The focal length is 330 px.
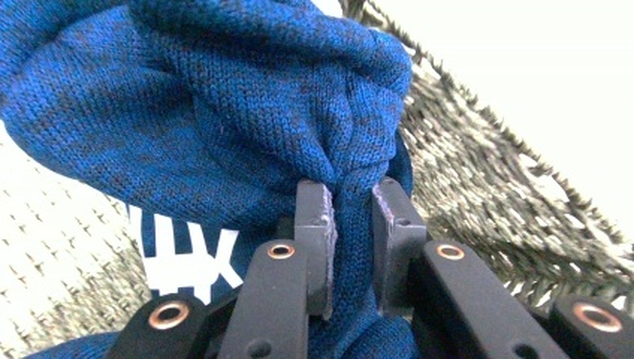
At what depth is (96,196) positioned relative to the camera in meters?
0.197

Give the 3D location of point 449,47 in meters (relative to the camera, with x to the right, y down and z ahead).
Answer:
(0.100, -0.101, 0.245)

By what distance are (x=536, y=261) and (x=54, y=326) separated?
255 millimetres

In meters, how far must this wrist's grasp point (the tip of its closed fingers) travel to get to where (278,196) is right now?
0.023

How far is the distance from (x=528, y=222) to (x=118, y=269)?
0.705 ft

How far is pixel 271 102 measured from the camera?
0.092 metres

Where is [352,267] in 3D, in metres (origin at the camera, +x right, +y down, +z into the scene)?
(0.010, 0.025, 0.094)

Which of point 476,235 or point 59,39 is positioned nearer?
point 59,39

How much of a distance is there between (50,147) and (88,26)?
0.042 metres

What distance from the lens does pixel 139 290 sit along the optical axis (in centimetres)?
18.8

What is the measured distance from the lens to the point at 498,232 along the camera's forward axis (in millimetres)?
157

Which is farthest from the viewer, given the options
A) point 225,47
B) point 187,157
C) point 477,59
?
point 477,59

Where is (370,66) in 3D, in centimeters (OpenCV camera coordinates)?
(1.6, -3.4, 9.7)

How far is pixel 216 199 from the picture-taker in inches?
4.24

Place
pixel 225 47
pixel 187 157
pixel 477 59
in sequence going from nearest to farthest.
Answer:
1. pixel 225 47
2. pixel 187 157
3. pixel 477 59

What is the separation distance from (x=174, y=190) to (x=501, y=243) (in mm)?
151

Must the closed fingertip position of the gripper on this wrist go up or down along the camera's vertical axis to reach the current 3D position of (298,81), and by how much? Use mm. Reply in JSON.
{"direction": "up", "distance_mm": 37}

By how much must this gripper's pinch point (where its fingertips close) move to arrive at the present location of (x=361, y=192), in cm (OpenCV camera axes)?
(0.4, -0.4, -1.7)

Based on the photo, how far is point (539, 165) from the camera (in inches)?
4.17

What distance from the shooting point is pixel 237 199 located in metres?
0.110

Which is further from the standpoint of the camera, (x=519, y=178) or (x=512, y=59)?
(x=512, y=59)

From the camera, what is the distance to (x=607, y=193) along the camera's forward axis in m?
0.234

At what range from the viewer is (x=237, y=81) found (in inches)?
3.55

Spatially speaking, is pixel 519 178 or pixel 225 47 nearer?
pixel 225 47

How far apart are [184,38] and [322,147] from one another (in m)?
0.049

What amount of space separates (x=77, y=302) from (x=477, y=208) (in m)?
0.225

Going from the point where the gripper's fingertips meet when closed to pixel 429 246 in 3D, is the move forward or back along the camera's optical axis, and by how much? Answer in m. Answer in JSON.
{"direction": "back", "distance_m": 0.040}
